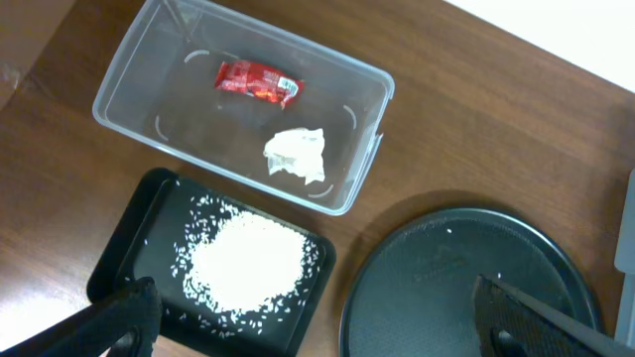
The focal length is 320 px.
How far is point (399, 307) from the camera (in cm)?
44.5
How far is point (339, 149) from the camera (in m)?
0.47
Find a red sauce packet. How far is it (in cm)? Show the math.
Position in the image: (245, 77)
Endpoints: (219, 70), (299, 94)
Size in pixels = sqrt((299 - 219)^2 + (94 - 70)^2) = 84 px
True size: about 11.7 cm
Depth = focal length * true size / size in pixels = 320 * 11.7 / 84 = 44.6 cm
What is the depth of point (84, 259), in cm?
42.7
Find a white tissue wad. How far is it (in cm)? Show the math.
Position in the image: (294, 148)
Endpoints: (266, 157), (321, 155)
Size in pixels = sqrt((321 - 266)^2 + (157 - 155)^2) = 55 px
True size: about 7.6 cm
Depth = focal length * true size / size in pixels = 320 * 7.6 / 55 = 44.2 cm
